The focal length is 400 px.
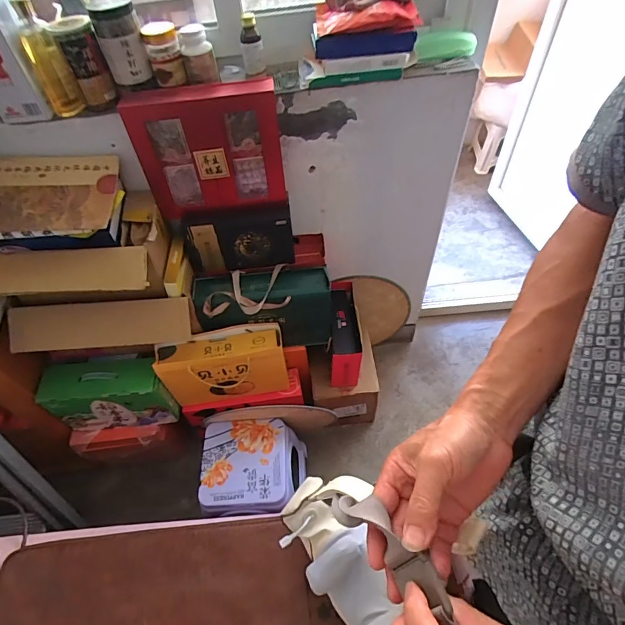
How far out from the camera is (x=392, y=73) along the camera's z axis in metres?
0.867

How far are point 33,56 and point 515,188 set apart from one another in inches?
80.42

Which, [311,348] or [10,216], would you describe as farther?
[311,348]

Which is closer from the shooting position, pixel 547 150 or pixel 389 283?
pixel 389 283

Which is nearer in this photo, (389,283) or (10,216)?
(10,216)

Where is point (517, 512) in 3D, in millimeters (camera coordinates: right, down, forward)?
(194, 190, 386)

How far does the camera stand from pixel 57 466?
132.0 centimetres

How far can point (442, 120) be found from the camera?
3.182 feet

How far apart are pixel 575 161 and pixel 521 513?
31.3cm

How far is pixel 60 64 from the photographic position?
32.85 inches

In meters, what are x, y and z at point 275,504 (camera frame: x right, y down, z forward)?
(-0.097, 0.503, 1.043)

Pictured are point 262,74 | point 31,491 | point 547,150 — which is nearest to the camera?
point 262,74

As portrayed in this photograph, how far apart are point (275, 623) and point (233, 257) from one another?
0.811m

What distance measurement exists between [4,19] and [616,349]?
43.46 inches

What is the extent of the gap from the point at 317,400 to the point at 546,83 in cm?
159.7

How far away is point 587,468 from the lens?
291 millimetres

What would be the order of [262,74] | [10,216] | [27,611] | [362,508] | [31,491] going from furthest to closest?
[31,491] > [262,74] > [10,216] > [27,611] > [362,508]

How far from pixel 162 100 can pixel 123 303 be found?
473mm

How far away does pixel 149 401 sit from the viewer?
1132 mm

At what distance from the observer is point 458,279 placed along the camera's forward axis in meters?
1.946

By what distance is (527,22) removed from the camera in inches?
71.71

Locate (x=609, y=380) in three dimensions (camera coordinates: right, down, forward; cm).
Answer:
(19.5, 4.5, 27.1)

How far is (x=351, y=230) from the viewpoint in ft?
4.012
